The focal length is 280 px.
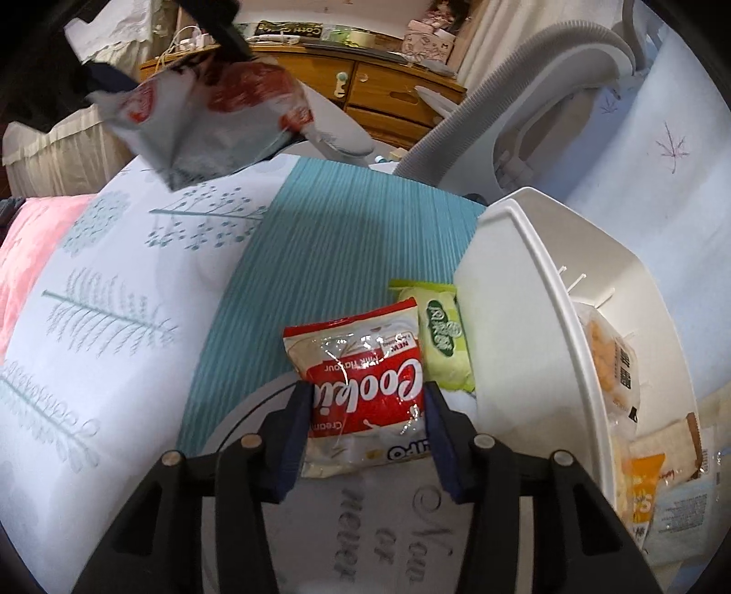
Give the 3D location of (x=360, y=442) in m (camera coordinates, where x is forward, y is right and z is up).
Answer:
(0.109, -0.003, -0.054)

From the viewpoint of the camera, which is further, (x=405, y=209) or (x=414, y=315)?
(x=405, y=209)

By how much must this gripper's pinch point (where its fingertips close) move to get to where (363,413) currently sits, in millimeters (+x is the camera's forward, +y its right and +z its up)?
(-18, -3, -5)

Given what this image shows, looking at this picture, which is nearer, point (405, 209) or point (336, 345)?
point (336, 345)

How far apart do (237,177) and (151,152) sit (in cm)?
17.6

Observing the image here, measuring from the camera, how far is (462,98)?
0.639 meters

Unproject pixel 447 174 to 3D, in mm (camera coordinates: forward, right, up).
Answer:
(352, 115, 200)

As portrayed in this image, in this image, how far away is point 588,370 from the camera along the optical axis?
0.249 ft

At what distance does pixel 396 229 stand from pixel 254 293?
0.130 metres

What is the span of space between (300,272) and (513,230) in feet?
0.439

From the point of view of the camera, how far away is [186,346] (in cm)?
13.8

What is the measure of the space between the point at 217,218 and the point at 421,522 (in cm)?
25.3

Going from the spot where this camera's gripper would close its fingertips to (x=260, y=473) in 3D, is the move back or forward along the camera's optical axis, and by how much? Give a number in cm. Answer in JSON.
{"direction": "back", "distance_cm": 6.2}

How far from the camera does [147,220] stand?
17.4cm

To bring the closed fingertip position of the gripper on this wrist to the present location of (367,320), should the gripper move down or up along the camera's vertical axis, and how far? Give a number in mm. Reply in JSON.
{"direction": "up", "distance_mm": 34}

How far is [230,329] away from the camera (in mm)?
151

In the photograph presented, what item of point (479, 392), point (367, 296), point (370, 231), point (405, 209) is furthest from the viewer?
point (405, 209)

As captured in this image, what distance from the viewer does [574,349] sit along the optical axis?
83mm

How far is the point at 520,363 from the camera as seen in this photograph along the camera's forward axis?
11.4cm

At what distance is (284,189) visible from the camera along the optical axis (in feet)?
0.743

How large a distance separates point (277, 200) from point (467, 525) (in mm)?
276

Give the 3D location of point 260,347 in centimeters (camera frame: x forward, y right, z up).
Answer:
(15.1, -6.1, -1.9)

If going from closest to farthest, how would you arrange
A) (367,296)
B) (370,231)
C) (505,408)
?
(505,408)
(367,296)
(370,231)

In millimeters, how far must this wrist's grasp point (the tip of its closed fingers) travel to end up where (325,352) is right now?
28

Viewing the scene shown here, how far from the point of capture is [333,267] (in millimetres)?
193

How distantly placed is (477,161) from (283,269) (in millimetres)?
315

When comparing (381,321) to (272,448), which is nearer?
(272,448)
